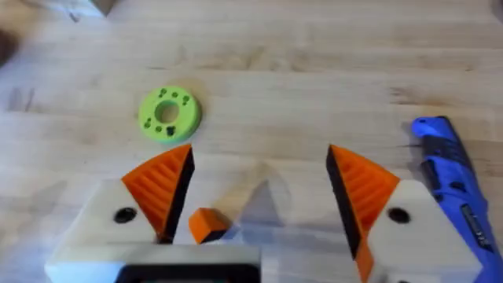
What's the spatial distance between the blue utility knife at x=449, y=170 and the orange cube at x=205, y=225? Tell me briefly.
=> Estimated: 29.0 centimeters.
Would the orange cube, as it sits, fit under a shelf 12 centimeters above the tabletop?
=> yes
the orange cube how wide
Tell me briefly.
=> roughly 4.5 centimeters
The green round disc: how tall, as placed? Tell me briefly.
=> It stands 2.2 centimeters high.
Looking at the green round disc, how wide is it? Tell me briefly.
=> Probably around 8.6 centimeters.
